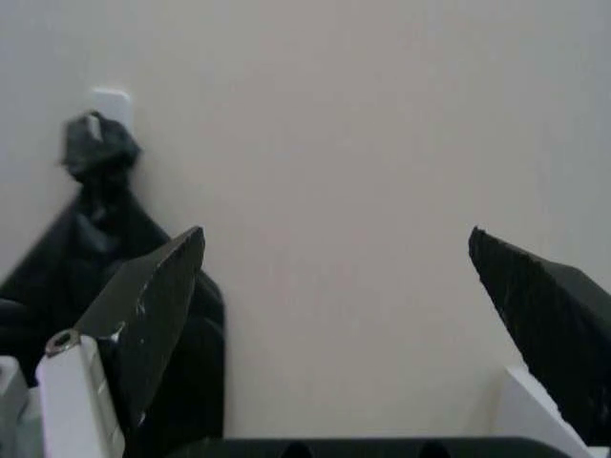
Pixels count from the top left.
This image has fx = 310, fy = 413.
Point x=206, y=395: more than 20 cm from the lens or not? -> Yes.
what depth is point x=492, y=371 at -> Roughly 43.8 cm from the viewpoint.
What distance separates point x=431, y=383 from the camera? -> Looks like 43.9 cm.
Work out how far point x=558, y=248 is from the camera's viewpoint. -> It's roughly 42.0 cm from the lens.
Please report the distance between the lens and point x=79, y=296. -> Roughly 39.2 cm.
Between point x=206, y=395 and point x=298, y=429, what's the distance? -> That's roughly 13.4 cm.
